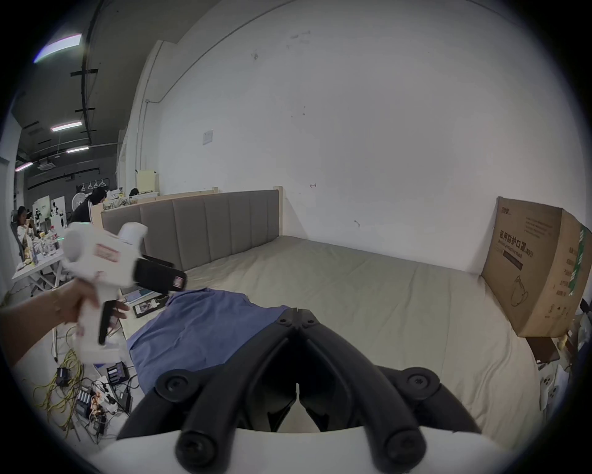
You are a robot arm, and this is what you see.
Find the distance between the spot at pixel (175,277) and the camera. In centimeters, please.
roughly 21.3 centimeters

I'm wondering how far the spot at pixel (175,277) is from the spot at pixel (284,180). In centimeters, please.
roughly 120.0 centimeters

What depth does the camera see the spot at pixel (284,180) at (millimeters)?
roughly 1305 millimeters

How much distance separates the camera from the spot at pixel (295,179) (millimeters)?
roughly 1253 millimeters

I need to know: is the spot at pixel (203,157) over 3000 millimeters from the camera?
no

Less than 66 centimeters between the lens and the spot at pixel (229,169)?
no

